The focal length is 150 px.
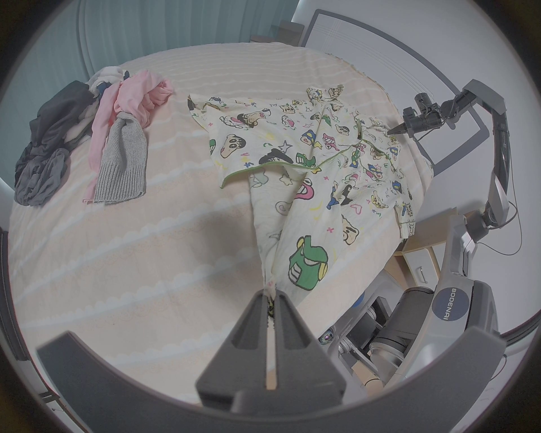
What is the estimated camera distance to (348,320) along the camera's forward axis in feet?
1.139

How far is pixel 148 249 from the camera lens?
0.152 m

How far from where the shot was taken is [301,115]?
1.050 ft

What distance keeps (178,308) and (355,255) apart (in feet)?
0.884

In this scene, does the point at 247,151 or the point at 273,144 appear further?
the point at 273,144

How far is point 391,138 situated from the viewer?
16.17 inches

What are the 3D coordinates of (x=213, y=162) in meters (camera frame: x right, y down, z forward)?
(-0.090, -0.086, 0.215)

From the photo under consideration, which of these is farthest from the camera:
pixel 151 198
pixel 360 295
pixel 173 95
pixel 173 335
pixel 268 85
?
pixel 268 85

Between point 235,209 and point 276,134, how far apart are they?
0.518 ft

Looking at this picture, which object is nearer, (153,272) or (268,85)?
(153,272)

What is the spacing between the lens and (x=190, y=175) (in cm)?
20.0

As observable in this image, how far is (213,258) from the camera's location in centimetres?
16.9

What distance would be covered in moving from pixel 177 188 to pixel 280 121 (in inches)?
9.99

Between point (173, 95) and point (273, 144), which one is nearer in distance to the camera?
point (273, 144)

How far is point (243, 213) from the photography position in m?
0.199

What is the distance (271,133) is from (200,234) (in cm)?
20.8

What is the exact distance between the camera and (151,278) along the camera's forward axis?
0.462 ft

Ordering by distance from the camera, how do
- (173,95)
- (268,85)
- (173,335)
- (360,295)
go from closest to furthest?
(173,335) → (360,295) → (173,95) → (268,85)

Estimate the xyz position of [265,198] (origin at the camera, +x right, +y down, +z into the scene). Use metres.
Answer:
(-0.006, -0.026, 0.203)

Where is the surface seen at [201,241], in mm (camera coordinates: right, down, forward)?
(-86, 31, 173)

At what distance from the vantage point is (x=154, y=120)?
225 mm

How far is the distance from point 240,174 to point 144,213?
0.500 ft

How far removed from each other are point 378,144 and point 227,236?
0.535 m
